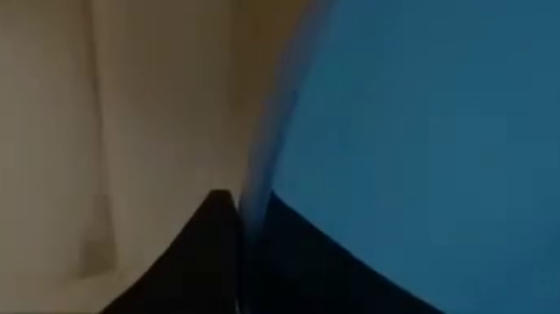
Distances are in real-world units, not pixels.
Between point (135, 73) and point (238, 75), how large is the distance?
45 mm

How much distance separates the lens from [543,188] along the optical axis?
0.16 meters

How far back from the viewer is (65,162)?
0.615 feet

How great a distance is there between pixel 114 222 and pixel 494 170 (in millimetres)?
144

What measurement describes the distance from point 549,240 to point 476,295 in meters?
0.03

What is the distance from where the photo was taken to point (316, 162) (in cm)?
11.3

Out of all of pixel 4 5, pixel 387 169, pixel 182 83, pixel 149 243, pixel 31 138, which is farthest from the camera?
pixel 149 243

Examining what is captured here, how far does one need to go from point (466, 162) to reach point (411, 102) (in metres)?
0.03

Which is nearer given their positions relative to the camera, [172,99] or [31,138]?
[31,138]

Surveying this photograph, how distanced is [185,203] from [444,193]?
0.12 meters

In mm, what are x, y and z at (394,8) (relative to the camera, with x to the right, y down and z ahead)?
(22, -29, 107)

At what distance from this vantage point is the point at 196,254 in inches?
2.97

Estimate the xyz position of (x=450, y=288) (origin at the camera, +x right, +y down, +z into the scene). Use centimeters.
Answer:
(4.6, 3.6, 15.4)

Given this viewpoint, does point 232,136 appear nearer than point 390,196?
No

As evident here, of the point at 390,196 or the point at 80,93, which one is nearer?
the point at 390,196

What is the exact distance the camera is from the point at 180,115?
0.21 metres

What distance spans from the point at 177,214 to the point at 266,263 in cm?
15.5

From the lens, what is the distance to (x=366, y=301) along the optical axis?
0.216 feet

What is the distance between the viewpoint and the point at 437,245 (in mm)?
145

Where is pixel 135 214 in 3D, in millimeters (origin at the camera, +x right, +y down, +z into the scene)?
(-62, 24, 217)

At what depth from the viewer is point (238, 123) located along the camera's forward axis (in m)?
0.23

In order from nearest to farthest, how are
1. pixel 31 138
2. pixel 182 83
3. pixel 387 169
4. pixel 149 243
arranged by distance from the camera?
pixel 387 169 < pixel 31 138 < pixel 182 83 < pixel 149 243

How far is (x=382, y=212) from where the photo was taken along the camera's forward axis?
0.428 ft
